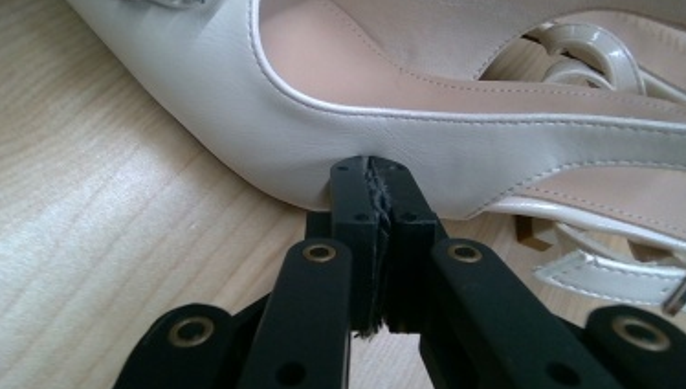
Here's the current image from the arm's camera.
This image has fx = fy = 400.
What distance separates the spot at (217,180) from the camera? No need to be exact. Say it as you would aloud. Twelve centimetres.
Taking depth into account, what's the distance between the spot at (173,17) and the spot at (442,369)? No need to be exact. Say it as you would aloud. Eight centimetres.
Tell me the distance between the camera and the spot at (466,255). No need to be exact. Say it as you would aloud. Seven centimetres.
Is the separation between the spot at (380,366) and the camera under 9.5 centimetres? No.
